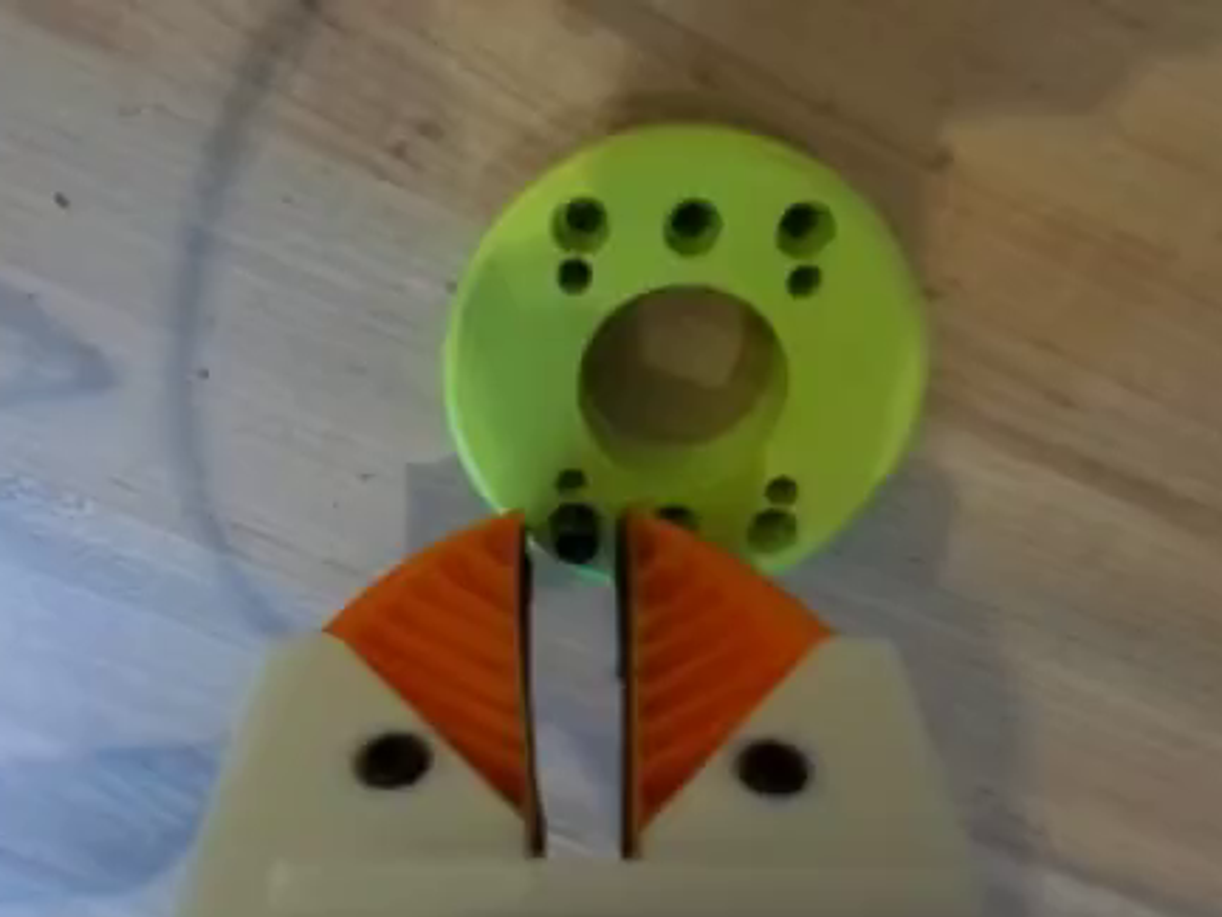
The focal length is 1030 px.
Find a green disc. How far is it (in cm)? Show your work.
Position in the image: (690, 325)
Opposite edges: (447, 339), (924, 354)
Size in the image = sqrt((924 - 447)**2 + (354 - 339)**2) = 477 px
Physical size ~ 8.5 cm
Distance from the camera = focal length * physical size / size in the image = 1030 * 8.5 / 477 = 18.4 cm
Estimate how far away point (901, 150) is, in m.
0.19
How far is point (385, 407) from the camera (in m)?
0.21
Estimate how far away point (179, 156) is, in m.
0.19
